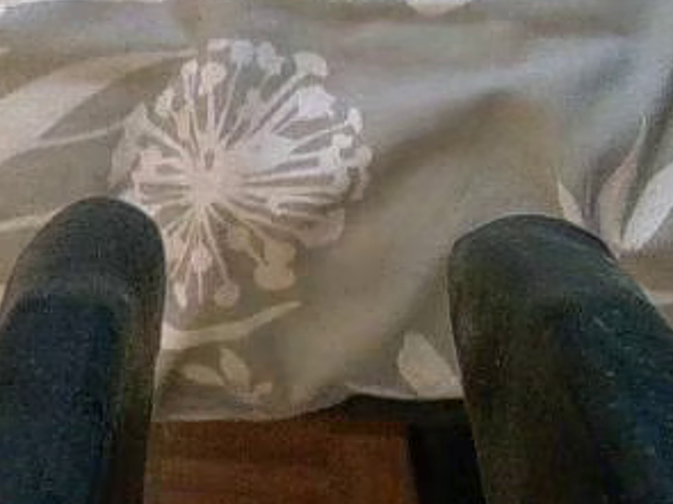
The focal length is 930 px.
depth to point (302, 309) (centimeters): 27.3
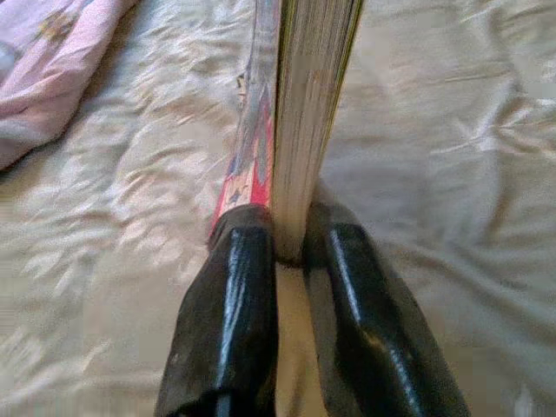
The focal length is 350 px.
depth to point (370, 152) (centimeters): 31.3
